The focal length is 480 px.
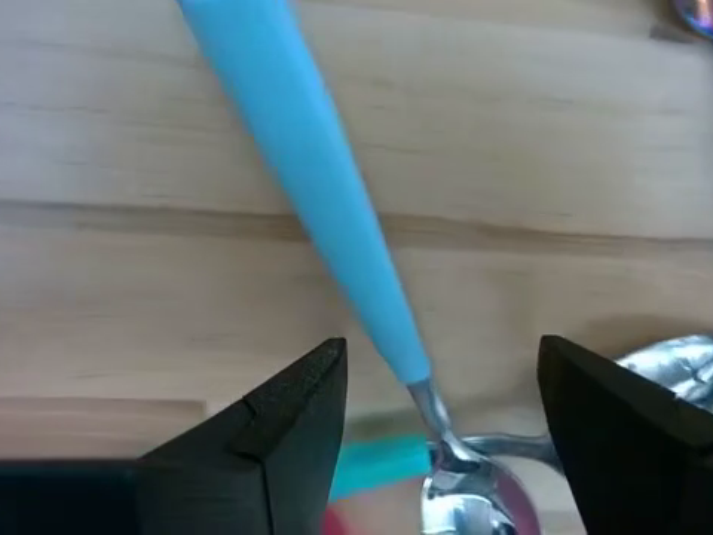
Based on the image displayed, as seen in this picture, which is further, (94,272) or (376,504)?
(376,504)

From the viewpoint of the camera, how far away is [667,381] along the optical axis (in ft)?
0.361

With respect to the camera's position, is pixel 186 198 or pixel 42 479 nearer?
pixel 42 479

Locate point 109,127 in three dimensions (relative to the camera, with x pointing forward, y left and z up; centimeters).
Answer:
(9.1, 4.4, 2.5)

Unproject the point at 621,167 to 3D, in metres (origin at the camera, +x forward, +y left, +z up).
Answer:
(0.093, -0.054, 0.020)

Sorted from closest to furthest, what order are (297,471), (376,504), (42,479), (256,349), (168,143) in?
(42,479)
(297,471)
(168,143)
(256,349)
(376,504)

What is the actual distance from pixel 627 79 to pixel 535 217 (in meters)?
0.031

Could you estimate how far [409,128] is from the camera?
0.090 m

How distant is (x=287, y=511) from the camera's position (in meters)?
0.068

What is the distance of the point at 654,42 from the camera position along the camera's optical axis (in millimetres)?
83

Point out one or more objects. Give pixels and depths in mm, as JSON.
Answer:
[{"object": "blue-handled utensil", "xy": [311, 179], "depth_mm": 84}]

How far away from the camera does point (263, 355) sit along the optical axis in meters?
0.115

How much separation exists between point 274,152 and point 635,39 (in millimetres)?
68

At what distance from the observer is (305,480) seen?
75mm

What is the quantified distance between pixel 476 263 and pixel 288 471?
5.8 centimetres

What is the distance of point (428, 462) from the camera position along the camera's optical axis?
116 mm

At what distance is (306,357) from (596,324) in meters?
0.070

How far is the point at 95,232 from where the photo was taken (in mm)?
101
